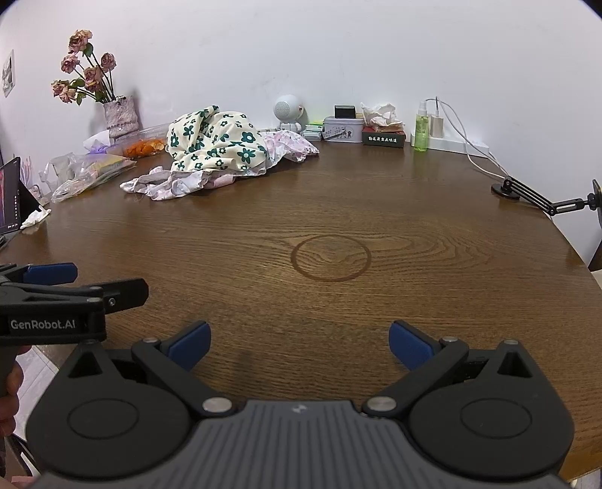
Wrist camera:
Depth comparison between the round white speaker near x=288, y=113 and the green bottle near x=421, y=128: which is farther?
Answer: round white speaker
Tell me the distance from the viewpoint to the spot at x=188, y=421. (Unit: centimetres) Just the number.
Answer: 4.8
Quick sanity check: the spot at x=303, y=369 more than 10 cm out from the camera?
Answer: Yes
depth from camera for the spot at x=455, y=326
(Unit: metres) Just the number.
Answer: 0.190
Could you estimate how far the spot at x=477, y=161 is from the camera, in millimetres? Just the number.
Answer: 553
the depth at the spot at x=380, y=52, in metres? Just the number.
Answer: 0.577
